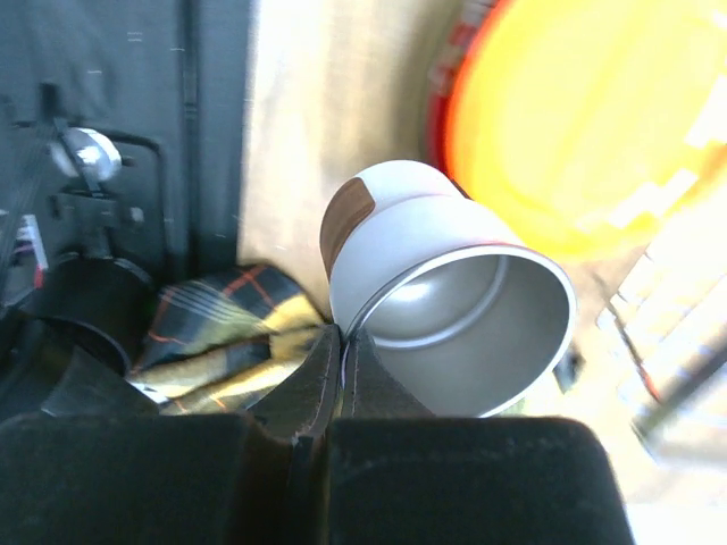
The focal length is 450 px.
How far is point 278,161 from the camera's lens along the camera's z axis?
24.3 cm

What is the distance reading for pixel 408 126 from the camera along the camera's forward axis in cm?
23.4

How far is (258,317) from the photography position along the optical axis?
0.288 metres

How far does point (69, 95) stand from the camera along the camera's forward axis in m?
0.216

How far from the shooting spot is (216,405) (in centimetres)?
29.3

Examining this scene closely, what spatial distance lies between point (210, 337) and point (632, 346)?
0.316 metres

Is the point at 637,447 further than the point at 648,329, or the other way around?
the point at 637,447

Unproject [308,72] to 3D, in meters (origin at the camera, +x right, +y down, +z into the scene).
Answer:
(-0.028, -0.099, 0.216)

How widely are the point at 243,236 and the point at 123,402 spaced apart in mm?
115

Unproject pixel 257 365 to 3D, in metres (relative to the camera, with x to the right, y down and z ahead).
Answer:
(-0.070, 0.058, 0.285)

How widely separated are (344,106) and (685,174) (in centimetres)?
17.3

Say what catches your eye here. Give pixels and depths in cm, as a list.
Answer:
- orange-red dish (591, 114): 20.0 cm
- steel cup (454, 295): 18.0 cm

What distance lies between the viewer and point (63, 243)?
0.841ft

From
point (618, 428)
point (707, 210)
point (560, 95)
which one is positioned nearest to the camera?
point (560, 95)

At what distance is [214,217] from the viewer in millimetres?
269

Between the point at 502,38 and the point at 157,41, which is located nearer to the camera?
the point at 502,38

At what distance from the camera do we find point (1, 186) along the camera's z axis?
0.782ft

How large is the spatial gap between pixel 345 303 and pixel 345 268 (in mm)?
14
